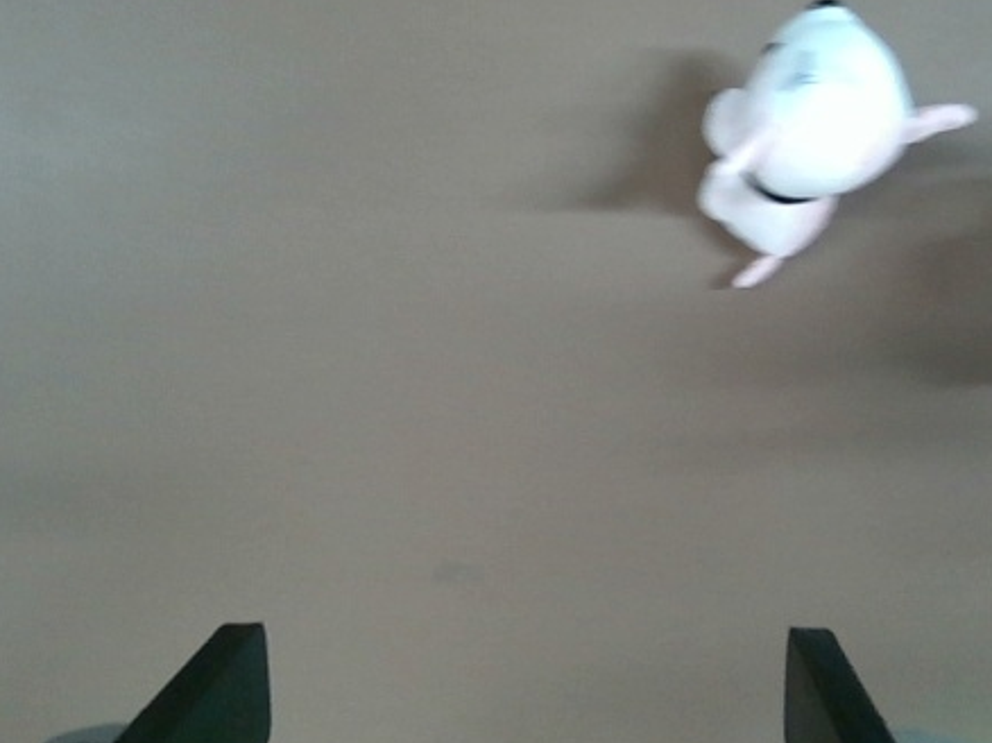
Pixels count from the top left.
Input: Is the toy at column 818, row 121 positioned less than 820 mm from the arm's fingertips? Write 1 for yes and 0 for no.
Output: 1
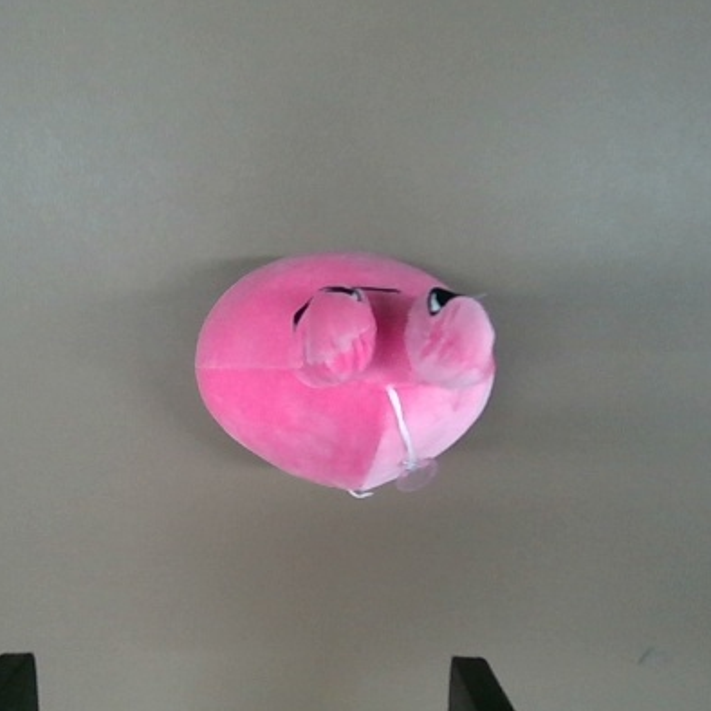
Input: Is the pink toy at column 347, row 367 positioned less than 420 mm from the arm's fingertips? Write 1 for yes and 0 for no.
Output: 1
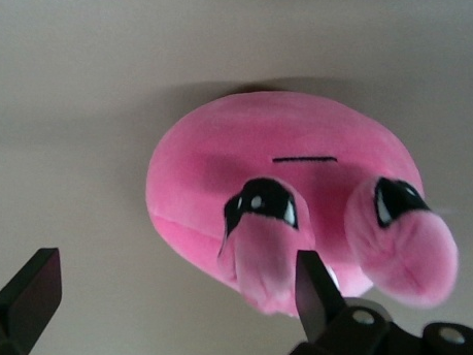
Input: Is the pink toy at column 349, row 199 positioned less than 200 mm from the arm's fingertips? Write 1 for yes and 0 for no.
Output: 1
